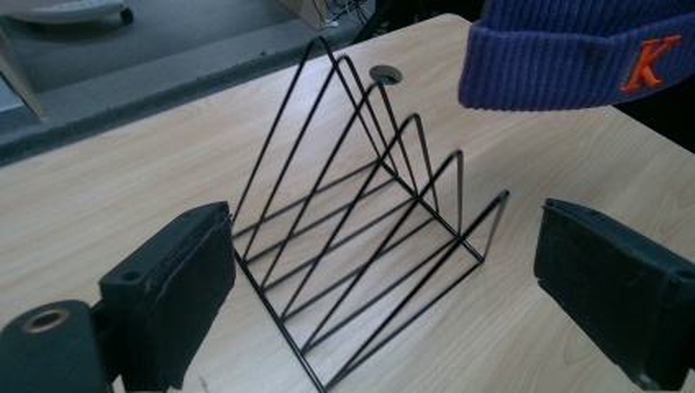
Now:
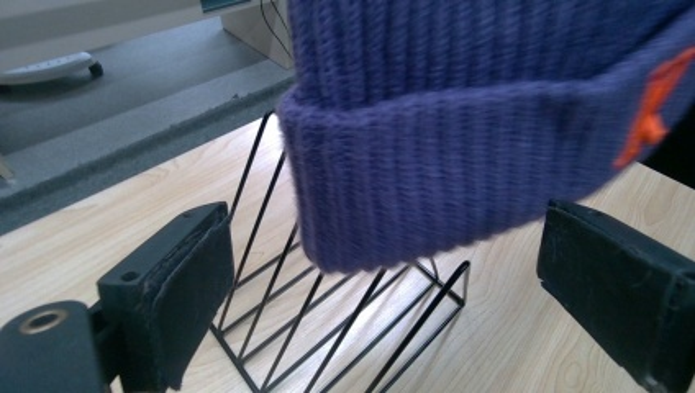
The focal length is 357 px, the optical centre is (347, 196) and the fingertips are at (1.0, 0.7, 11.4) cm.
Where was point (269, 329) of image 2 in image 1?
[291, 265]
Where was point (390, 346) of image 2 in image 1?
[406, 293]
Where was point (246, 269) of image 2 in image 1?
[272, 207]
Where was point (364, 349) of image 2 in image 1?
[381, 292]
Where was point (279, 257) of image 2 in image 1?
[305, 199]
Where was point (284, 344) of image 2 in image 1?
[304, 279]
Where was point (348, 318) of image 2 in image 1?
[362, 267]
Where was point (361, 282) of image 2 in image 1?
[383, 230]
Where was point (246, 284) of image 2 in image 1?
[271, 220]
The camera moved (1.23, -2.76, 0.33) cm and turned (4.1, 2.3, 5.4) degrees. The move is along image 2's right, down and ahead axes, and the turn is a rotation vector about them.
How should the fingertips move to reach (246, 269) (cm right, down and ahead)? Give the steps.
In image 1: (272, 207)
Lens distortion: small
With the camera's turn undone = (272, 207) rotated by (-4.1, -2.3, -5.4) degrees = (259, 241)
Parallax in y = 241 - 269 = -28 px
Pixels from centre = 241 - 196 = 45 px
Depth = (focal length * move down - pixels from centre * move ahead) / parallax = (357 * (-2.76) - 45 * 0.33) / (-28) = (-985.32 - 14.85) / (-28) = -1000.17 / (-28) = 35.7 cm
Right of the camera = (x - centre x) * depth / focal length = (246 - 347) * 35.7 / 357 = -10.1 cm
Down from the camera = (y - centre y) * depth / focal length = (269 - 196) * 35.7 / 357 = 7.3 cm
From the fingertips = (right, down, depth) - fingertips = (-10.1, 7.3, 35.7) - (1.0, 0.7, 11.4) = (-11.1, 6.6, 24.3) cm
Between the fingers? no
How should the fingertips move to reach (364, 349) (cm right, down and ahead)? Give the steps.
In image 1: (381, 292)
Lens distortion: small
With the camera's turn undone = (381, 292) rotated by (-4.1, -2.3, -5.4) degrees = (377, 316)
Parallax in y = 316 - 349 = -33 px
Pixels from centre = 316 - 196 = 120 px
Depth = (focal length * move down - pixels from centre * move ahead) / parallax = (357 * (-2.76) - 120 * 0.33) / (-33) = (-985.32 - 39.6) / (-33) = -1024.92 / (-33) = 31.1 cm
Right of the camera = (x - centre x) * depth / focal length = (364 - 347) * 31.1 / 357 = 1.5 cm
Down from the camera = (y - centre y) * depth / focal length = (349 - 196) * 31.1 / 357 = 13.3 cm
From the fingertips = (right, down, depth) - fingertips = (1.5, 13.3, 31.1) - (1.0, 0.7, 11.4) = (0.5, 12.6, 19.7) cm
Between the fingers? no
